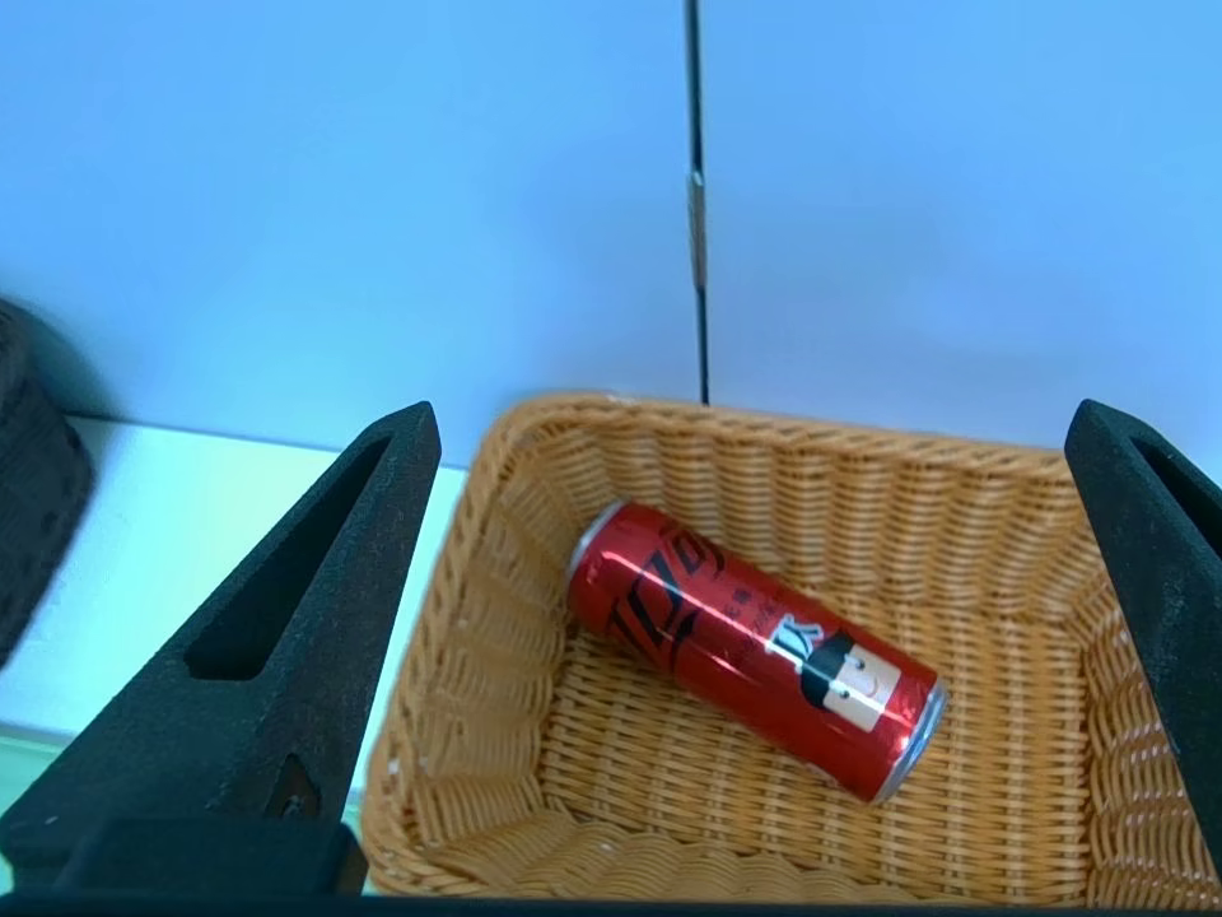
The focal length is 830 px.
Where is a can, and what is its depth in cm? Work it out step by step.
Location: (765, 653)
Opposite edges: (582, 537), (923, 751)
Size in pixels = √((923 - 582)² + (751 - 537)²) = 403 px
True size ≈ 15.4 cm
Distance = focal length × true size / size in pixels = 830 × 15.4 / 403 = 31.7 cm
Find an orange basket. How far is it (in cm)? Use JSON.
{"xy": [567, 785], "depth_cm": 34.2}
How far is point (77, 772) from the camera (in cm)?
6.3
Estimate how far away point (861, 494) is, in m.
0.344
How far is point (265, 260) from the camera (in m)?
0.314
